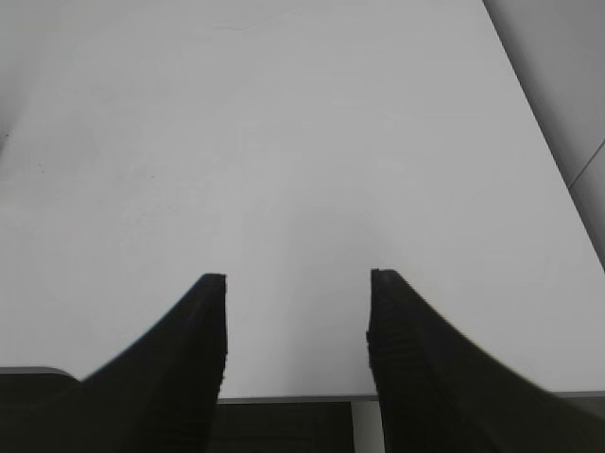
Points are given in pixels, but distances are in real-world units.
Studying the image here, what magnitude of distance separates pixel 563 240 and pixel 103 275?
0.387 metres

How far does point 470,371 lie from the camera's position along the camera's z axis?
0.246 feet

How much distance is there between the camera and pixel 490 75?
53.2 cm

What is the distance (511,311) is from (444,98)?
0.247m

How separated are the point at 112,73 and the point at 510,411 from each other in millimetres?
550

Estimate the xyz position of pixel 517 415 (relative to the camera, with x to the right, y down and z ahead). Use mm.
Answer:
(28, 28, 62)

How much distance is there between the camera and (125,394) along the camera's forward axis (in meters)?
0.069

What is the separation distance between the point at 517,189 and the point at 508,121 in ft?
0.302

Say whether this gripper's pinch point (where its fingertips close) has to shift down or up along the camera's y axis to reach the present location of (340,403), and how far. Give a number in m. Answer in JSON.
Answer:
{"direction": "down", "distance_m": 0.111}

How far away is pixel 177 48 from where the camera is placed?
55.0 centimetres

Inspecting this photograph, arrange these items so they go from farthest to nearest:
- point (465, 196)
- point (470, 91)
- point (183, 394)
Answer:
point (470, 91) → point (465, 196) → point (183, 394)

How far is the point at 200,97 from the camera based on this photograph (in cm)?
50.1

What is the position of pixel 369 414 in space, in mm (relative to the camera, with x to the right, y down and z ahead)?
(45, 145, 329)

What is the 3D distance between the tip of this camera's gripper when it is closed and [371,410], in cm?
24.3

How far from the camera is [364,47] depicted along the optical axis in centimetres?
55.8

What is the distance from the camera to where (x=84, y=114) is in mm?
484

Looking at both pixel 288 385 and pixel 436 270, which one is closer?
pixel 288 385

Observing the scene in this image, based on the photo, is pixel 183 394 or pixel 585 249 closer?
pixel 183 394

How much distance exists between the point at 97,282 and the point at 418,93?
37.1cm

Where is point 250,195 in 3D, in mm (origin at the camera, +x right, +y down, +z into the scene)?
(-50, -12, 425)

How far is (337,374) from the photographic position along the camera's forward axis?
13.13 inches

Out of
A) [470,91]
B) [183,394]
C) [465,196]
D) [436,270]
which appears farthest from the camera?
[470,91]

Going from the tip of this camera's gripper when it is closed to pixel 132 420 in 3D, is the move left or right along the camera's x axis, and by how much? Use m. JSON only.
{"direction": "left", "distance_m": 0.022}

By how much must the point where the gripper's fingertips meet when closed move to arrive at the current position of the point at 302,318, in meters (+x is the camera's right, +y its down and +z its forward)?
(-0.001, 0.059, 0.236)

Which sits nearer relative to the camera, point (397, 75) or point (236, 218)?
point (236, 218)

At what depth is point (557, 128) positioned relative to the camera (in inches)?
19.37

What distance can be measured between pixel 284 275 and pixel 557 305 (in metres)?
0.217
